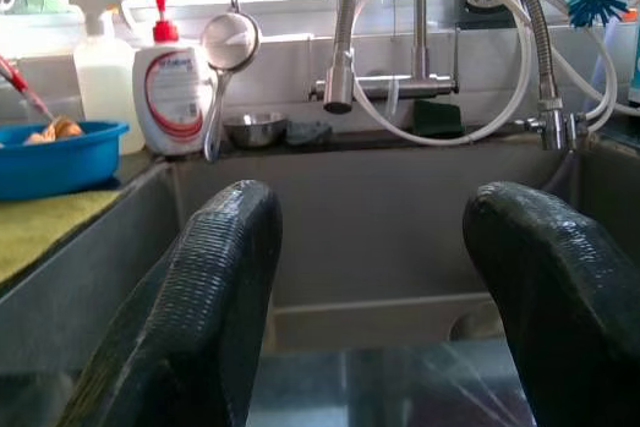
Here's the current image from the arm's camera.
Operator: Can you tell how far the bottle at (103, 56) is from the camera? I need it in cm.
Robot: 58.1
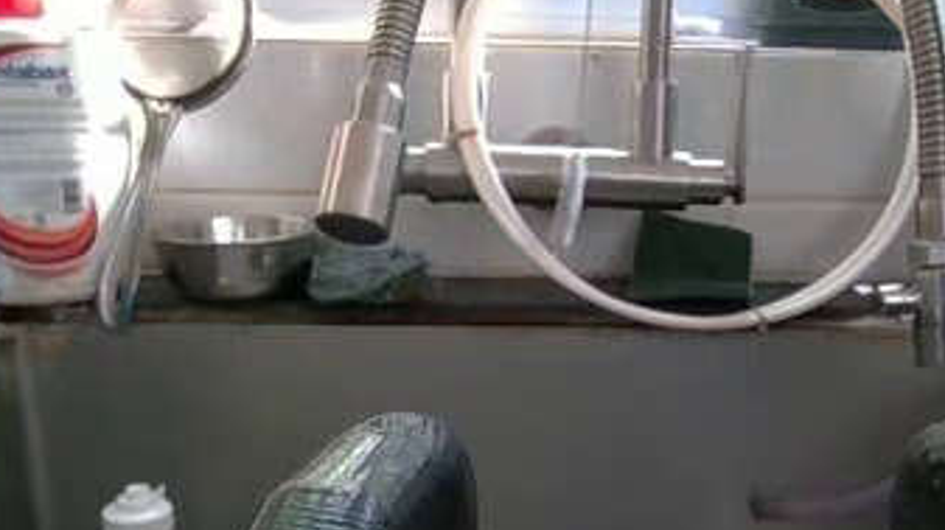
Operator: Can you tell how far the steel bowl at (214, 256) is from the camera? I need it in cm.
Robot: 54.7
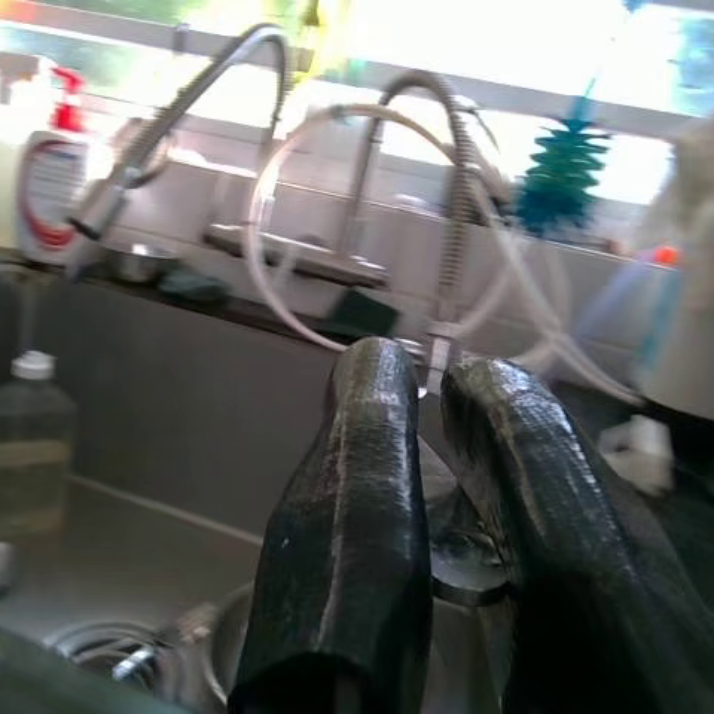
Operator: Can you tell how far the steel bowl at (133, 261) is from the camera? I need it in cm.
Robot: 58.7
